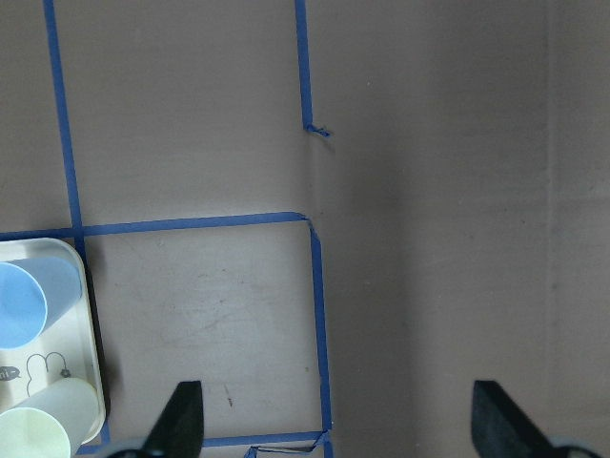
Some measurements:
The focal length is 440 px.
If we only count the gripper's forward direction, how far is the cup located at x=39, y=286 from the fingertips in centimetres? 21.1
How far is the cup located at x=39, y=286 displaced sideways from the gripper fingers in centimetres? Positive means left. 24.1
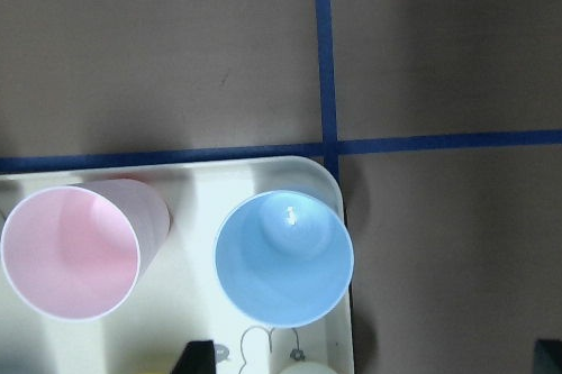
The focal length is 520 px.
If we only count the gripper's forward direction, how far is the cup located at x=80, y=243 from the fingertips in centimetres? 17.8
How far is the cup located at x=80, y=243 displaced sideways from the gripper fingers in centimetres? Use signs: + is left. 18.2
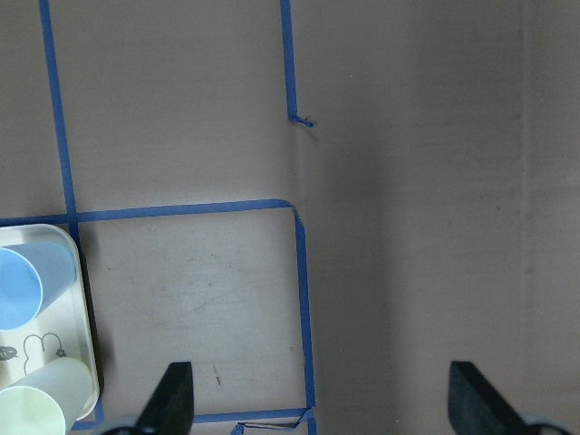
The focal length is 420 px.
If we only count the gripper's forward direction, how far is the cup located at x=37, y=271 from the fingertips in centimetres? 21.0
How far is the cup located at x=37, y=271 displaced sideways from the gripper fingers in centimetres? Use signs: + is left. 24.0
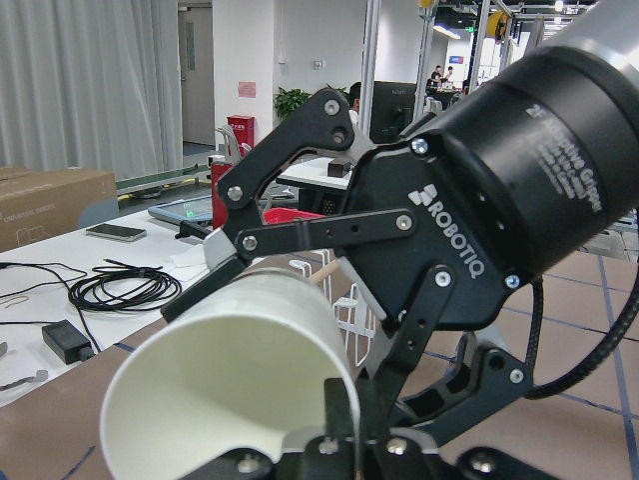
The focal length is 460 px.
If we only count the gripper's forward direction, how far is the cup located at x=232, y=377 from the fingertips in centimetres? 4.5
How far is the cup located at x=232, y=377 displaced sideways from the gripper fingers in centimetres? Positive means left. 5.3
